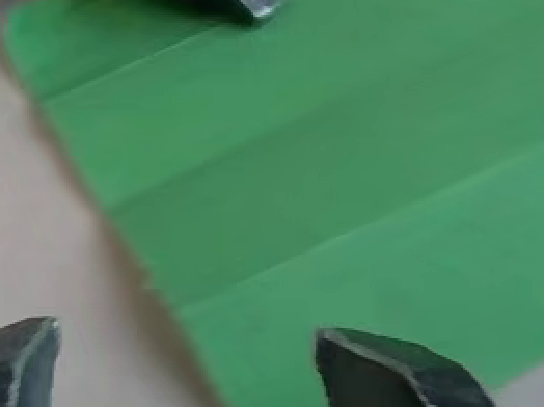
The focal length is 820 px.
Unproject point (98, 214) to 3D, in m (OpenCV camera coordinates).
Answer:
(-0.038, 0.002, 0.174)

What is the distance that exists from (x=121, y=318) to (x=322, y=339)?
0.066m

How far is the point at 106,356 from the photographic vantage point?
0.151 metres

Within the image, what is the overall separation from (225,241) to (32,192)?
4.8cm

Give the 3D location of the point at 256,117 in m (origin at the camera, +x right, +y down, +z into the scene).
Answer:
(-0.004, -0.019, 0.186)

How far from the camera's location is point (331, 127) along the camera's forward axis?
18.2 cm

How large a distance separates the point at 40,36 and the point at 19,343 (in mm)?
146

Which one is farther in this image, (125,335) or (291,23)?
(291,23)

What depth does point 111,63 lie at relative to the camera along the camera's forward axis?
0.656 feet

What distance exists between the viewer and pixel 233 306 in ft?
0.507

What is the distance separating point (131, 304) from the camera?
15.9 cm

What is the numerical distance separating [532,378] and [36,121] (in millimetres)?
122

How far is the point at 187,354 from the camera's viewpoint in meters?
0.151

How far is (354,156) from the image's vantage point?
176mm

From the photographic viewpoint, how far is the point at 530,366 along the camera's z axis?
0.143m

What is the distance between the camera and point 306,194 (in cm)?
17.0

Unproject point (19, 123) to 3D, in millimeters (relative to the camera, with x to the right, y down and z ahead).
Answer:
(-61, -20, 192)

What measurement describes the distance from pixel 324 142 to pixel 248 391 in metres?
0.060

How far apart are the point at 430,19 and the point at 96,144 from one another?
0.083 metres
